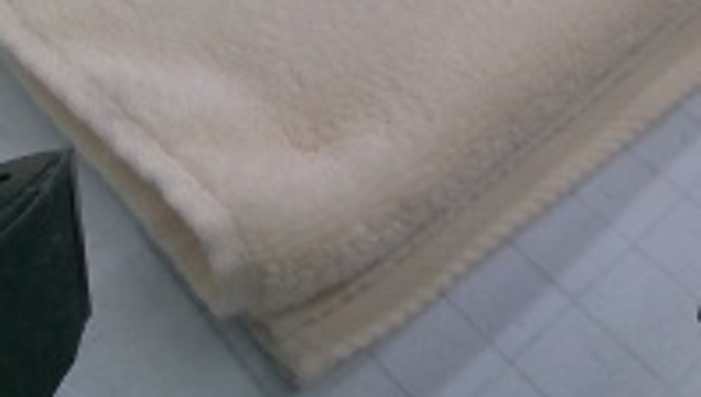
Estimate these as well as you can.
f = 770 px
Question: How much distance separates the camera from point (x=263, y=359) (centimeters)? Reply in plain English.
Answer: Roughly 14.8cm from the viewpoint.

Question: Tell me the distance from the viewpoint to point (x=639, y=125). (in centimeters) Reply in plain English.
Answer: I'd say 18.2cm.

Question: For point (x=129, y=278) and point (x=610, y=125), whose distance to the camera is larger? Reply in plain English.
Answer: That would be point (x=610, y=125).

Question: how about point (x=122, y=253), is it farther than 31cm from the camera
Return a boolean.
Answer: false

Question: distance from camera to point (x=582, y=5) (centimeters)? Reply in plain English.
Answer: It's 16.7cm away.

